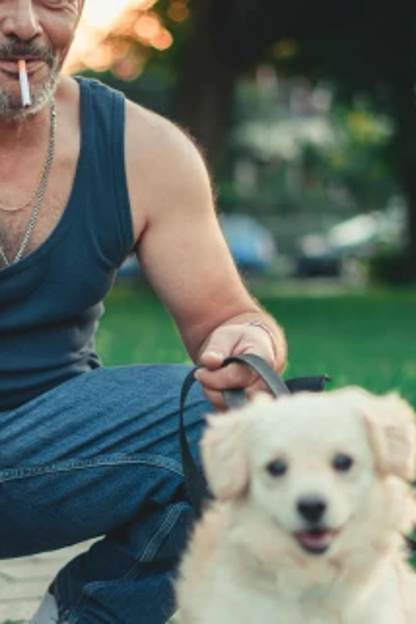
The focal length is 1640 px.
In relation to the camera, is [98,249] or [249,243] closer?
[98,249]

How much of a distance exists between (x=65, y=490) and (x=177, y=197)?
76 cm

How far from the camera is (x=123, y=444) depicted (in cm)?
385

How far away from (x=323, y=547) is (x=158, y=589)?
54.2 inches

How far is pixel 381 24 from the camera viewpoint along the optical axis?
27.1 metres

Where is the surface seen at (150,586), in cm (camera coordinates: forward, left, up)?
(390, 14, -65)

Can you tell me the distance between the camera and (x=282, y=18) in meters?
22.5

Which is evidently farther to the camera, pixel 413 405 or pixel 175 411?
pixel 413 405

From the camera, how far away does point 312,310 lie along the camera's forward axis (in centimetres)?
2280

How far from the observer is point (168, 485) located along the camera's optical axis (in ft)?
12.6

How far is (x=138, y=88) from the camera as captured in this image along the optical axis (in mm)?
45554

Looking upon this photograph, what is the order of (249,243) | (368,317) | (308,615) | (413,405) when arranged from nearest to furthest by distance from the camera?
(308,615), (413,405), (368,317), (249,243)

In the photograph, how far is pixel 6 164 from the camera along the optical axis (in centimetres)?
393

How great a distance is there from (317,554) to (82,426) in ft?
4.30

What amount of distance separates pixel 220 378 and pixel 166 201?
2.34ft

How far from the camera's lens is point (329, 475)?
2.60 meters

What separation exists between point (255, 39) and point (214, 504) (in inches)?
802

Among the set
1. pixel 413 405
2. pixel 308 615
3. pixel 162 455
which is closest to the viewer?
pixel 308 615

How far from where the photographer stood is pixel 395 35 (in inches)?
1095

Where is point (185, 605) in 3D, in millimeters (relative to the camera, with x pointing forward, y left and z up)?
(2965, 41, -531)

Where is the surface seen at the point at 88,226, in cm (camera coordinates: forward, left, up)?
(392, 29, 21)

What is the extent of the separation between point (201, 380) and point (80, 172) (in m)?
0.77

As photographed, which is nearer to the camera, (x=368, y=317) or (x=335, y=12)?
(x=368, y=317)
